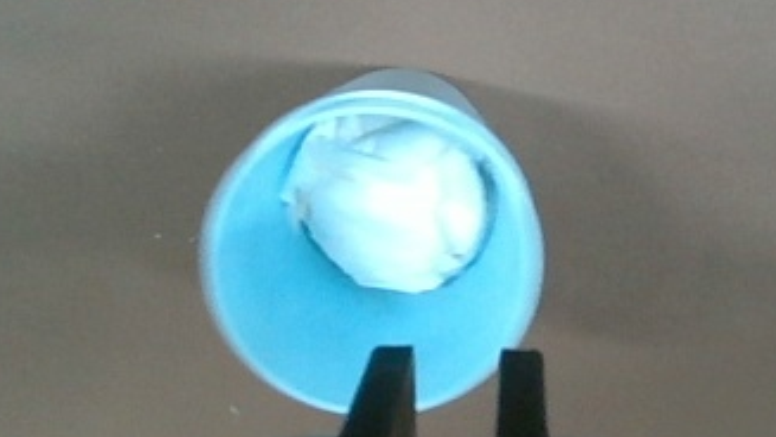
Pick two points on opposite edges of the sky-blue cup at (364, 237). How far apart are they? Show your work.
Actual size ≈ 8.0 cm
Endpoints: (300, 108), (446, 401)
Apparent size = √((446 − 300)² + (401 − 108)²) = 327 px
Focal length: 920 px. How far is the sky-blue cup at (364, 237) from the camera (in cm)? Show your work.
Depth = focal length × actual size ÷ apparent size = 920 × 8.0 ÷ 327 = 22.5 cm
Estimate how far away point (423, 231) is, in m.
0.26
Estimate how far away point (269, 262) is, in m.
0.24
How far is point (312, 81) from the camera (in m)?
0.30
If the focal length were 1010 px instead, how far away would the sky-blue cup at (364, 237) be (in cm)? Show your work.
Depth = focal length × actual size ÷ apparent size = 1010 × 8.0 ÷ 327 = 24.7 cm
